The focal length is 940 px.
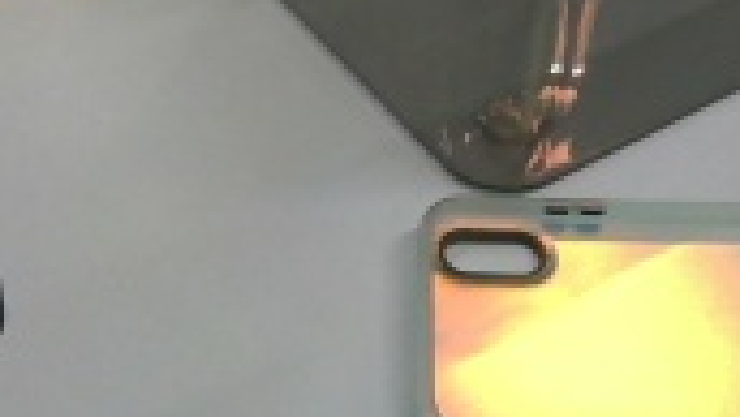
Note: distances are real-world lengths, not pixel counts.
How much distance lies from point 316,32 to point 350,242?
9.4 centimetres

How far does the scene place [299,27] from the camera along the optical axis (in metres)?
0.333

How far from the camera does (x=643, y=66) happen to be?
260mm

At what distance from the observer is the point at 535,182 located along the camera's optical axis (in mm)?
272

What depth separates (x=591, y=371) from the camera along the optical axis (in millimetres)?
231

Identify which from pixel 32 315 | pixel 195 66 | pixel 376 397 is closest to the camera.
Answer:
pixel 376 397

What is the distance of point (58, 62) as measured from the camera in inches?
12.80

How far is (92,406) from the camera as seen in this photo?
9.07 inches

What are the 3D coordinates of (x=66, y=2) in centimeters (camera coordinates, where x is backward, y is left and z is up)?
(-35.1, 11.6, 7.9)

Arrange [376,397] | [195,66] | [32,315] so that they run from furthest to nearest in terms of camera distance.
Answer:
1. [195,66]
2. [32,315]
3. [376,397]

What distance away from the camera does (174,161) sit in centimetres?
28.8

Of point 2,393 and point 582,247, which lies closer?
point 2,393

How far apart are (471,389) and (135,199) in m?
0.115

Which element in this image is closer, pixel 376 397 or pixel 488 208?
pixel 376 397

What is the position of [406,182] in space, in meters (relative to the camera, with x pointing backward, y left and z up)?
(-0.278, -0.011, 0.008)

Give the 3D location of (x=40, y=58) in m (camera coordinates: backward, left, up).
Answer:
(-0.327, 0.117, 0.053)

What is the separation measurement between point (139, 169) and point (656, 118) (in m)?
0.158

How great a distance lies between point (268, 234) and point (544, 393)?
0.288 ft

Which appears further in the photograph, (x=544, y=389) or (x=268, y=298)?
(x=268, y=298)

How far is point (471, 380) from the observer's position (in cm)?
23.1

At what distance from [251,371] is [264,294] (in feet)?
0.079

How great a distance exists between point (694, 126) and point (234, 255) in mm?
147

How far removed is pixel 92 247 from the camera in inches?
10.42
